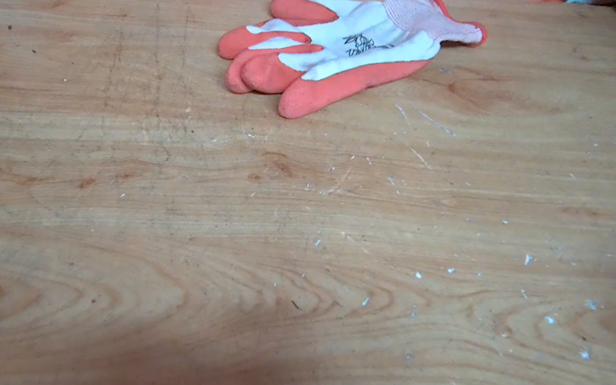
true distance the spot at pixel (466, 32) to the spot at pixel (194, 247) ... 28 centimetres.
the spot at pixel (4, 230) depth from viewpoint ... 16 centimetres.
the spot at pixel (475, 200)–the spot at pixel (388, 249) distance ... 7 centimetres.
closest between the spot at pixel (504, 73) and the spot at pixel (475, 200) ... The spot at pixel (475, 200).
